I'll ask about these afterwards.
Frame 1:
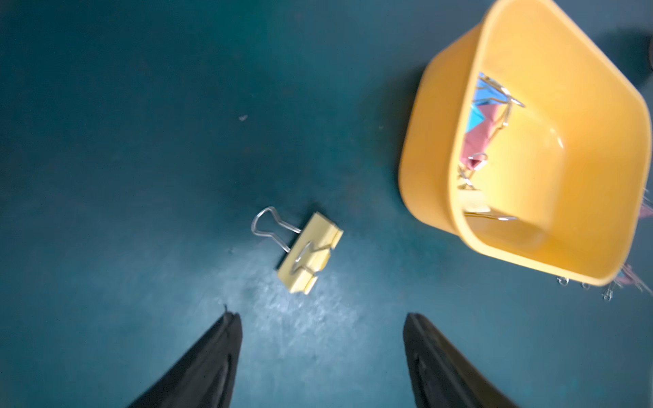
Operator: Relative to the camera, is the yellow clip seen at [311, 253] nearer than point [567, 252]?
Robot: Yep.
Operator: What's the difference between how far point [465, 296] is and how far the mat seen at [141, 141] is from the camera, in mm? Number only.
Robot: 105
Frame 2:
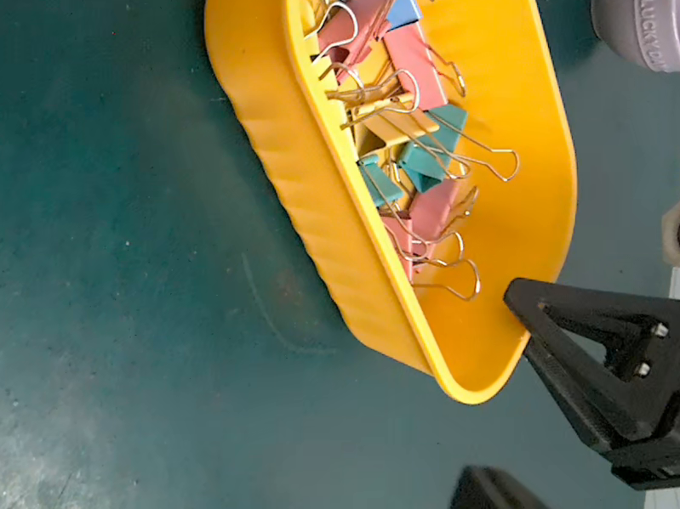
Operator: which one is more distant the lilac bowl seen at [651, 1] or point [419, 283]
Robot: lilac bowl seen at [651, 1]
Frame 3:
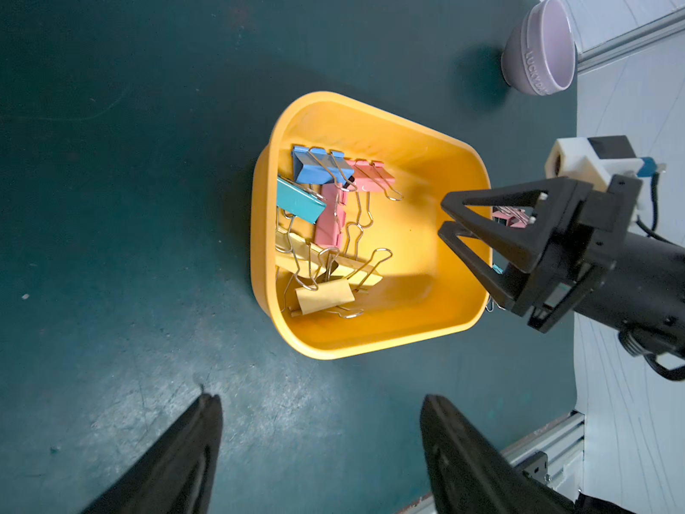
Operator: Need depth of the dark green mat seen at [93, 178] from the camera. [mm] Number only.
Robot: 158
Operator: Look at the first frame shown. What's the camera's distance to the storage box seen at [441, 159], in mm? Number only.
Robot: 137
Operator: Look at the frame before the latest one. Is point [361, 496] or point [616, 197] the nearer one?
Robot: point [361, 496]
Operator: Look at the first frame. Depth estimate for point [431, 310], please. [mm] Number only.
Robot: 220
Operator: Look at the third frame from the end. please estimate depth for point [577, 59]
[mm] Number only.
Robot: 177
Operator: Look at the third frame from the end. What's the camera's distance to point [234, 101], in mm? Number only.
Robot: 145
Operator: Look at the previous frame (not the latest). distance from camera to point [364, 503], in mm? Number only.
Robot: 357
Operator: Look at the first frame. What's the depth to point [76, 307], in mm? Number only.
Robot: 127
